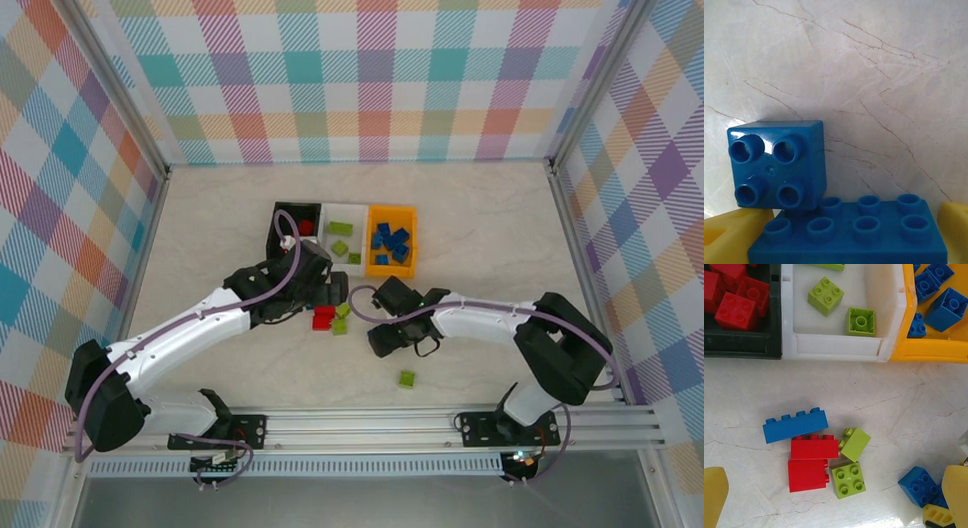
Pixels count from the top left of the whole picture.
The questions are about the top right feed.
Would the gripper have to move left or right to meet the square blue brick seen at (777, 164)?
left
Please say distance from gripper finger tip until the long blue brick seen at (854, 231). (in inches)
1
